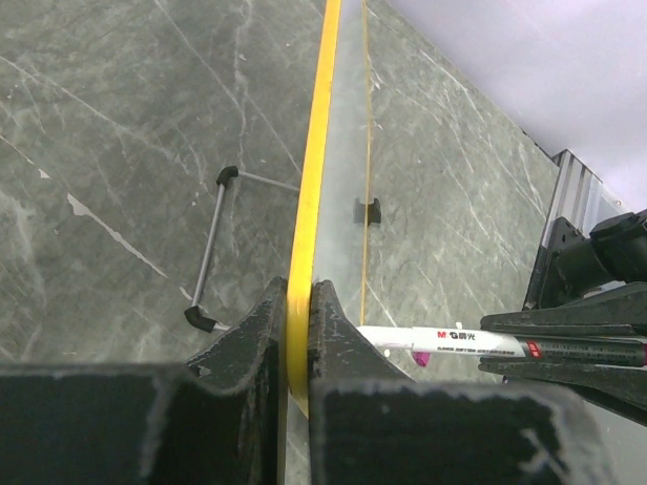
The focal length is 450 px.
Query: Say whether the marker seen at (x=610, y=353) is less than 7 cm from the pincer tips.
Result: No.
